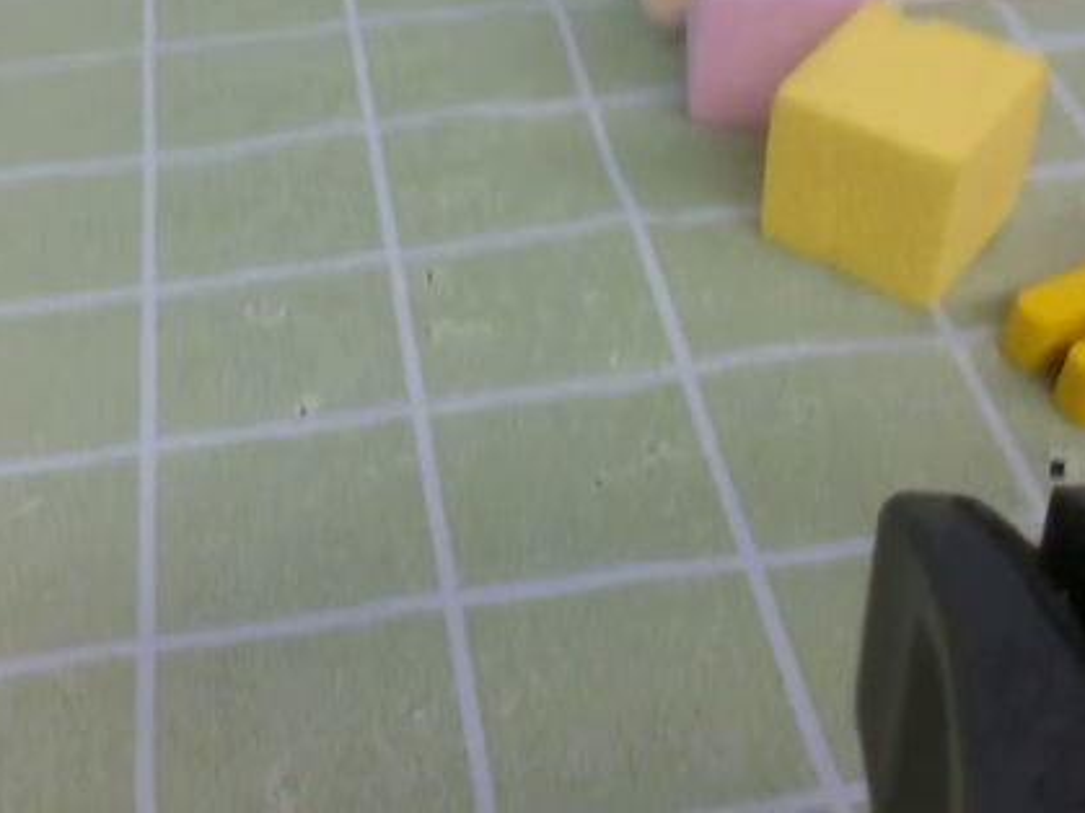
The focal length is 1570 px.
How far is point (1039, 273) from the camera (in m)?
0.303
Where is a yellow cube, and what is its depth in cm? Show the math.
Location: (899, 148)
Endpoints: (848, 276), (943, 21)
Span in pixels = √((943 − 848)² + (276 − 21)²) = 272 px
True span ≈ 5.2 cm
Distance = focal length × true span / span in pixels = 1570 × 5.2 / 272 = 30.0 cm
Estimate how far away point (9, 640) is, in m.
0.254
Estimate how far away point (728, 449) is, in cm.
27.5
